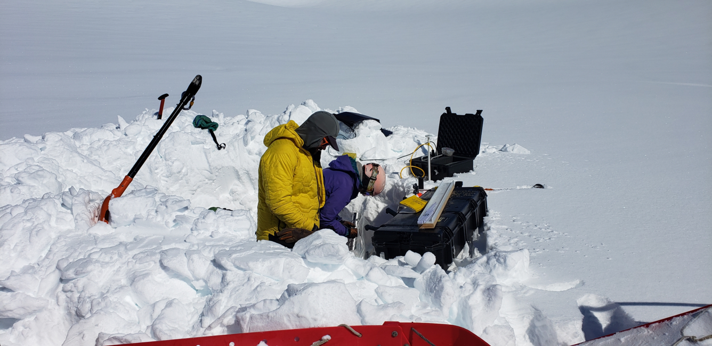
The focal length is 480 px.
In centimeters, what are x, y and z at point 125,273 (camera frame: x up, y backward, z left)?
(-54, -256, 124)

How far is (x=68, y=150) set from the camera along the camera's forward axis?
4.55m

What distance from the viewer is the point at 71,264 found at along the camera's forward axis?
2.57 metres

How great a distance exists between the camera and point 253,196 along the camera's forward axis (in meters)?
5.62

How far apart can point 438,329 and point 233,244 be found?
1.39 meters

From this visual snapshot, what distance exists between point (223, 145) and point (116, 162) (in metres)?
1.11

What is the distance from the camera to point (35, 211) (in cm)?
287

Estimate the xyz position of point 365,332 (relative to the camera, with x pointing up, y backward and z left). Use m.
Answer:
(-0.66, -1.96, -0.04)

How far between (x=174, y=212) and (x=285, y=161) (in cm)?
82

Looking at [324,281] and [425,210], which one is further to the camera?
[425,210]

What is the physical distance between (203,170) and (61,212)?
7.82ft

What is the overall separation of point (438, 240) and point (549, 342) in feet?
2.86

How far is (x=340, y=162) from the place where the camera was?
3598mm

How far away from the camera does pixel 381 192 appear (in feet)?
14.7

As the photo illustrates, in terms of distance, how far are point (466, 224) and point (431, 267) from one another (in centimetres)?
81

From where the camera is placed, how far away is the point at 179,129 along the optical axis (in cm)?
558

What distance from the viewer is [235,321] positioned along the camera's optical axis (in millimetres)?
2184

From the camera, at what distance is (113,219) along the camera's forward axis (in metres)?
3.03

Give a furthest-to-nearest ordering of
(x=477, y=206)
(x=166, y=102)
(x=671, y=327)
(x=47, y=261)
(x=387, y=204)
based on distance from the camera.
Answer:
1. (x=166, y=102)
2. (x=387, y=204)
3. (x=477, y=206)
4. (x=47, y=261)
5. (x=671, y=327)

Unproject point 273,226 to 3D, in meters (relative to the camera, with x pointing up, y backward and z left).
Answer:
(-0.36, -3.22, 0.56)

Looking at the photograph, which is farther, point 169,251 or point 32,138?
point 32,138

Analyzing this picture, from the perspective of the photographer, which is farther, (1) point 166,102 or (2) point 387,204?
(1) point 166,102

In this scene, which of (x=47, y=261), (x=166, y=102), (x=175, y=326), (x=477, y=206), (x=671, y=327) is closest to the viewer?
(x=671, y=327)
